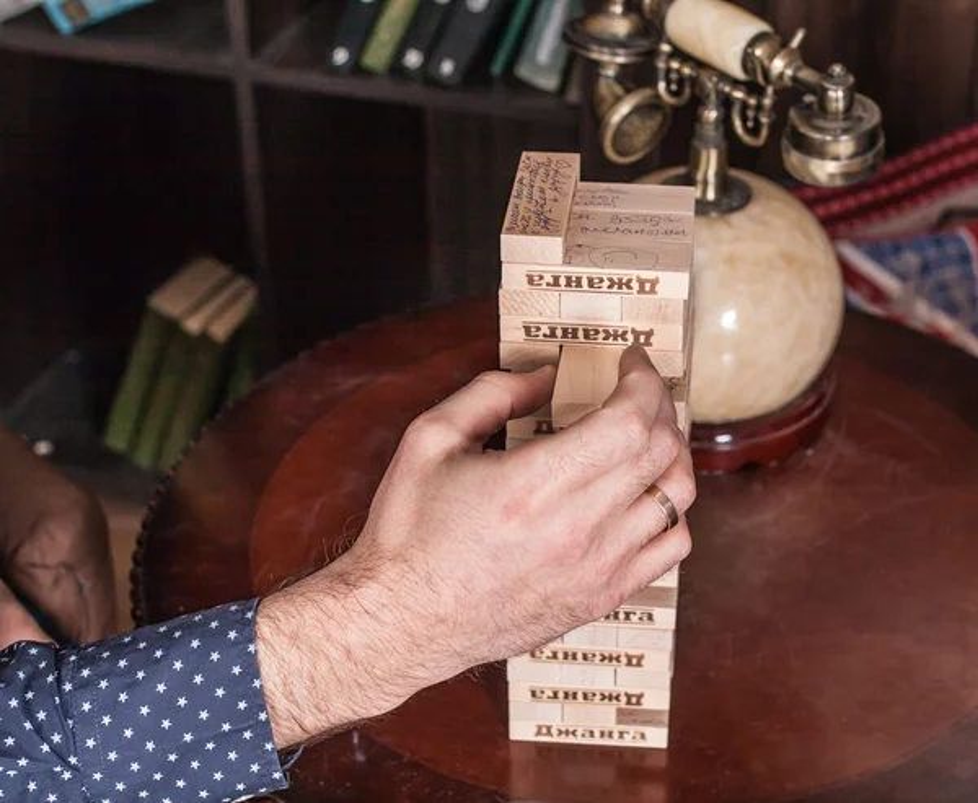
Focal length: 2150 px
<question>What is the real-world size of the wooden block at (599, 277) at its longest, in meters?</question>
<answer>0.080 m</answer>
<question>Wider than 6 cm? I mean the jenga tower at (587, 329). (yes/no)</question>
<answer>Yes</answer>
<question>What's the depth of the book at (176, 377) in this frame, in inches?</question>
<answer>69.1 in</answer>
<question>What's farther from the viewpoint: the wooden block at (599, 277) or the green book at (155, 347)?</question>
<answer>The green book</answer>
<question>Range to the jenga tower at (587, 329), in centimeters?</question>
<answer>94.7 cm</answer>
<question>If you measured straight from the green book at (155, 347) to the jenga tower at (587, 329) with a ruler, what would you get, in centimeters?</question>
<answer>87.5 cm</answer>
